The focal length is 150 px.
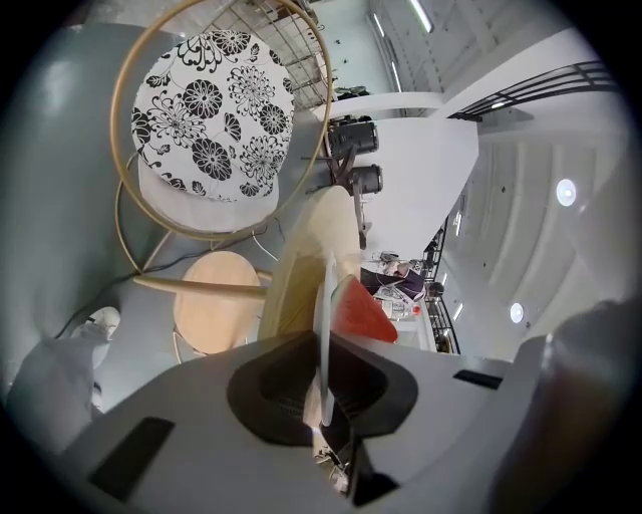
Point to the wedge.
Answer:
[360, 311]

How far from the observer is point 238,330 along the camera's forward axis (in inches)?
19.94

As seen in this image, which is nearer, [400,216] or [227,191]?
[227,191]

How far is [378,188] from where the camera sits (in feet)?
9.050

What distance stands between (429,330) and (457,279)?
9.435ft

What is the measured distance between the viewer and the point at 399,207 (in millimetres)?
3154

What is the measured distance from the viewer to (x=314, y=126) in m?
2.088

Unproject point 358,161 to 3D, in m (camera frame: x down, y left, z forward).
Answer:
(-2.032, -0.853, 2.839)

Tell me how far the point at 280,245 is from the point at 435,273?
6.356 meters

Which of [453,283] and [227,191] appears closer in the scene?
[227,191]

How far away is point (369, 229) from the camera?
11.670ft

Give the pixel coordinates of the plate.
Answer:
(326, 300)

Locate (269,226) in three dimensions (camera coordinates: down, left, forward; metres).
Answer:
(-0.238, 0.377, 1.129)

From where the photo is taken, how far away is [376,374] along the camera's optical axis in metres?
0.060

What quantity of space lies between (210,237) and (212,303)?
0.254m

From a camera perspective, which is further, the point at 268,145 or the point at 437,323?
the point at 437,323

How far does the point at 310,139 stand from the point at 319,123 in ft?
2.641

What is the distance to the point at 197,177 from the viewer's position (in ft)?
0.668

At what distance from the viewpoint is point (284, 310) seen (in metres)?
0.093
